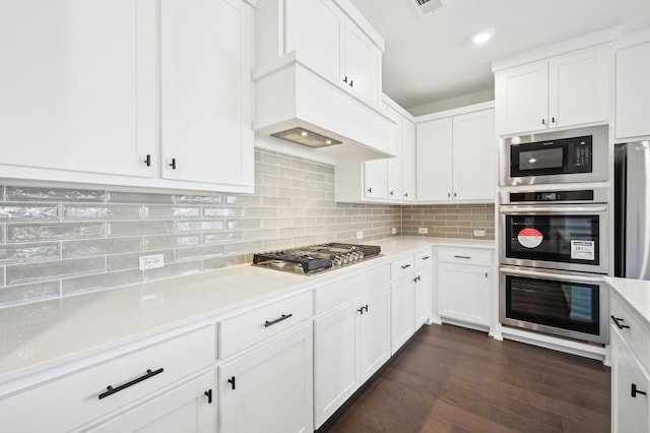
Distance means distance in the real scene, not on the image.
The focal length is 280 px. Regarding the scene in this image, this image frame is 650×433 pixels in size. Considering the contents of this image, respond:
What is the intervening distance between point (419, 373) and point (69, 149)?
2.56 m

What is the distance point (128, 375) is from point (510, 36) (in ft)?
11.0

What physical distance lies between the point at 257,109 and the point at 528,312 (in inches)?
118

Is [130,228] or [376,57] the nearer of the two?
[130,228]

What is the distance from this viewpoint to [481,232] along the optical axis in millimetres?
3432

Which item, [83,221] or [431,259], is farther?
[431,259]

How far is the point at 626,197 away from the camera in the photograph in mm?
2238

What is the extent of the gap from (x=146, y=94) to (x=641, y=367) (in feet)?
7.00

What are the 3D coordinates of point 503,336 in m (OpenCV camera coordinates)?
(1.81, 1.22, 2.83)

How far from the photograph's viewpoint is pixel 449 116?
3277mm

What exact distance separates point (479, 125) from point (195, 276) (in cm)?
318

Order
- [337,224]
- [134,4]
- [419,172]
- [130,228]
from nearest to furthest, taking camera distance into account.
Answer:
[134,4], [130,228], [337,224], [419,172]

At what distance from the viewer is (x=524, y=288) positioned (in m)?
2.69

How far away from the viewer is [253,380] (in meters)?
1.19

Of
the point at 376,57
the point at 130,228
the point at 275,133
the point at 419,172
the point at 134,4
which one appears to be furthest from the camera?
the point at 419,172

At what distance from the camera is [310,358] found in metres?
1.48

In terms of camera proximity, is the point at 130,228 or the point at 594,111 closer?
the point at 130,228

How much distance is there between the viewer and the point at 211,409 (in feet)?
3.40

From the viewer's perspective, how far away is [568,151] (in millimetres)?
2486

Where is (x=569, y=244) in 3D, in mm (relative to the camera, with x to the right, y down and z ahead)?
(2190, 250, 2492)

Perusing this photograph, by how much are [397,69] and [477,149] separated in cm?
125

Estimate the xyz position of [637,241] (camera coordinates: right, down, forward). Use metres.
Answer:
(2.44, 0.19, 2.17)

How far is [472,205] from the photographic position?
3.49 metres
